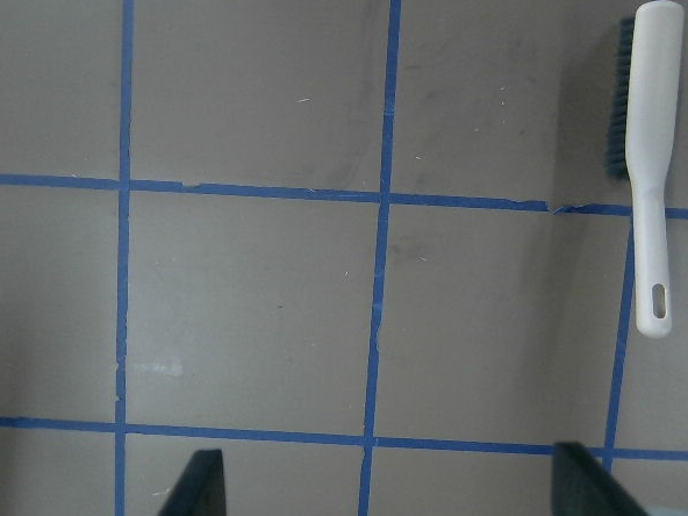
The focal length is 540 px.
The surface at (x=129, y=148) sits 0.50 metres from the camera.
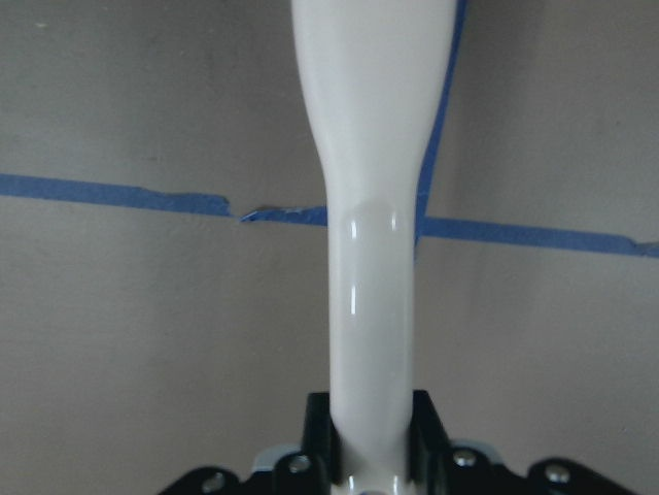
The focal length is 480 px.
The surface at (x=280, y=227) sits 0.22 metres from the camera.
